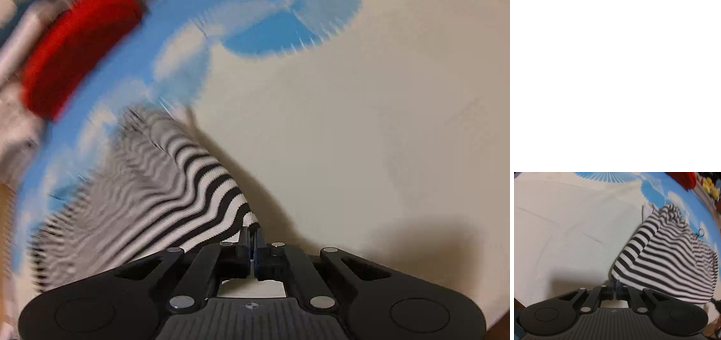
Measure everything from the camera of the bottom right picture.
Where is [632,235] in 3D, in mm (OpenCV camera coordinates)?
(43, -54, 221)

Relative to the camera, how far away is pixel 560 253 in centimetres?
16.5

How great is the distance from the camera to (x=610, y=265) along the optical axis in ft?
0.627

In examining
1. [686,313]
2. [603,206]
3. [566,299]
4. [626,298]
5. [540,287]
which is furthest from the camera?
[603,206]

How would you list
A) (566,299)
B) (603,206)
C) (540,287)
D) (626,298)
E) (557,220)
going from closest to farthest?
(566,299), (626,298), (540,287), (557,220), (603,206)

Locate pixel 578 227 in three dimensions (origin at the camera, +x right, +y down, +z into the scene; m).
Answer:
(-0.077, -0.066, 0.186)

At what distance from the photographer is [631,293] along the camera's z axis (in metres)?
0.087

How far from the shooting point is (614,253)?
19.9 cm

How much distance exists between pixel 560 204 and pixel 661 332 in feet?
0.909

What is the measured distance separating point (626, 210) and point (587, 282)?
0.656 feet

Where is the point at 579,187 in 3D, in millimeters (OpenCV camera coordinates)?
(-101, -203, 205)

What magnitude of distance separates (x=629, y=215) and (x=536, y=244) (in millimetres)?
233

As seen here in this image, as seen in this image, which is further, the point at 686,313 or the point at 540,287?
the point at 540,287

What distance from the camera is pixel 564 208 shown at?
18.3 cm

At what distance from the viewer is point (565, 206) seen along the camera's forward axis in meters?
0.185

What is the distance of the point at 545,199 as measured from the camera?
16.9 centimetres

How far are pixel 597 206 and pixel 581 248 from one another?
0.113 m

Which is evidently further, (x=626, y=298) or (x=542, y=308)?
(x=626, y=298)

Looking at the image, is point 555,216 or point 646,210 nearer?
point 555,216

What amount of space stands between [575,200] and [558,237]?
10.8 cm

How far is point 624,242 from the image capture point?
8.28 inches

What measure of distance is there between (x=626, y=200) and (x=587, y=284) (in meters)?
0.245

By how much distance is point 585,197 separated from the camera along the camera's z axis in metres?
0.204
